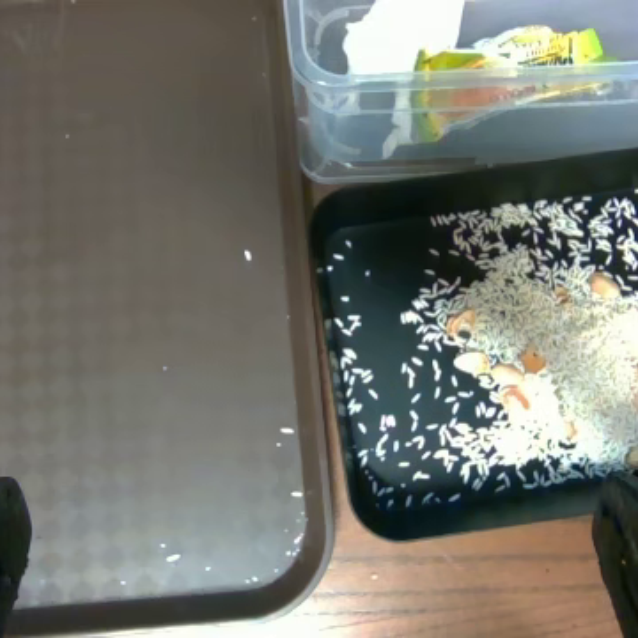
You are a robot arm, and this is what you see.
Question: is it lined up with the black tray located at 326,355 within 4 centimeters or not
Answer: No

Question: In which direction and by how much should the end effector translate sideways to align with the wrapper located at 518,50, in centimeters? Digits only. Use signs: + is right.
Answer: 12.9

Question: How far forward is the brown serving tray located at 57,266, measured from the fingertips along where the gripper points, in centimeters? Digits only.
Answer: 25.7

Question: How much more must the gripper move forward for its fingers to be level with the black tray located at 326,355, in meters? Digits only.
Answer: 0.219

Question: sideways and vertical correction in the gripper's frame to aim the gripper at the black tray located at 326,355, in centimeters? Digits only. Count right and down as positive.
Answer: 1.4, 8.6

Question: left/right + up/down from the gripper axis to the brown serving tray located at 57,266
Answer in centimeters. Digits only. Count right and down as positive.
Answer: -14.9, 4.6

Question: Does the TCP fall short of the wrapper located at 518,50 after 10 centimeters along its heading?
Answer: Yes

